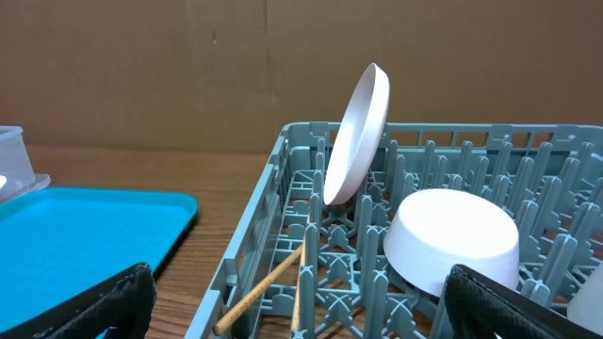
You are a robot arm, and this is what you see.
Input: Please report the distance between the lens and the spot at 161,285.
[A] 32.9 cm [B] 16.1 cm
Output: A
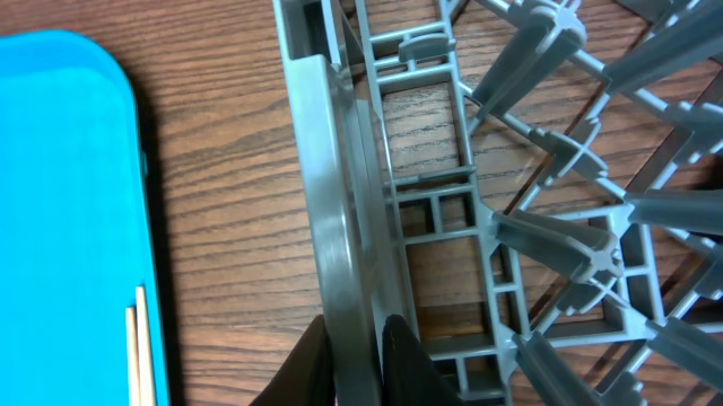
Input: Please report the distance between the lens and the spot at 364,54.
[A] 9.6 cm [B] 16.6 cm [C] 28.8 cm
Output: B
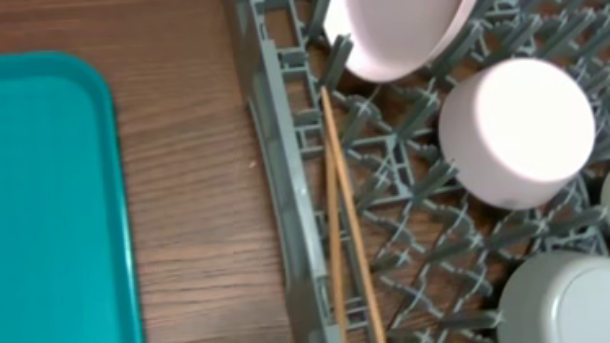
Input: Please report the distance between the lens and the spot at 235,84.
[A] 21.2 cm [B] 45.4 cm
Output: B
